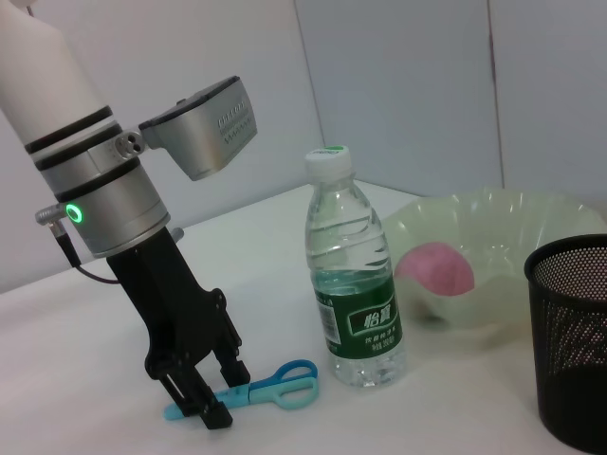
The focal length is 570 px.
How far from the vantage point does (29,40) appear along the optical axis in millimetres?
318

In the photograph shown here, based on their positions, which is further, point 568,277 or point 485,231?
point 485,231

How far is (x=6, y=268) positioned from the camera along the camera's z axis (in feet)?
2.580

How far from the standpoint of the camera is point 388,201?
0.808 m

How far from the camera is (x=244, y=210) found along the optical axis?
0.913 m

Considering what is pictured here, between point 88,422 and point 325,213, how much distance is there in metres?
0.257

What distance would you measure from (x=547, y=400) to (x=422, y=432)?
80 millimetres

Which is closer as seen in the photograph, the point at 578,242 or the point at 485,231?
the point at 578,242

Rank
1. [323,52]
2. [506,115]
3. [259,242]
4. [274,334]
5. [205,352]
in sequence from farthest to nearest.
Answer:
[323,52]
[259,242]
[506,115]
[274,334]
[205,352]

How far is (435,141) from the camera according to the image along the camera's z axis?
2.368 ft

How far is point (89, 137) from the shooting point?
33.5 cm

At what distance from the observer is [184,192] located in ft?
2.906

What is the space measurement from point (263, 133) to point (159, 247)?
58.0cm

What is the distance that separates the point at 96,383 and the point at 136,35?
497 mm

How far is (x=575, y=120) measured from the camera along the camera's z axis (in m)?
0.535

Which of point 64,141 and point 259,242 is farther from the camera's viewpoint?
point 259,242

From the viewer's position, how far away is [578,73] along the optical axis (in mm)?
516

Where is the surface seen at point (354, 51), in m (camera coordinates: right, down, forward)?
(0.062, -0.248, 0.807)

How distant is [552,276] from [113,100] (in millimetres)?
649

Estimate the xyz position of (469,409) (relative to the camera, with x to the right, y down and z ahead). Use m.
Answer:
(0.106, 0.120, 0.383)

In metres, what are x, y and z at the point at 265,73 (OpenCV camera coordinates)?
(-0.070, -0.244, 0.904)

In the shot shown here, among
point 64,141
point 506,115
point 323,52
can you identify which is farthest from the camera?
point 323,52

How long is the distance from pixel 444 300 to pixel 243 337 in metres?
0.199
